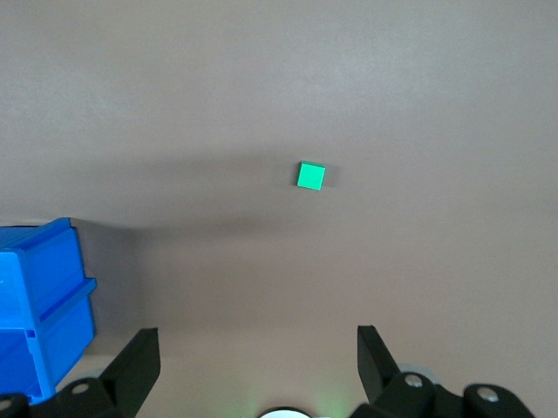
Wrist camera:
how wide the green cube is?
Answer: about 1.5 inches
Please tell me the depth of the green cube as seen from the camera.
Answer: about 20.1 inches
Find the real distance, not the image one, between the blue bin at [43, 305] and the green cube at [310, 176].
Answer: about 17.4 inches
What's the camera depth reading for the blue bin?
Answer: about 19.5 inches
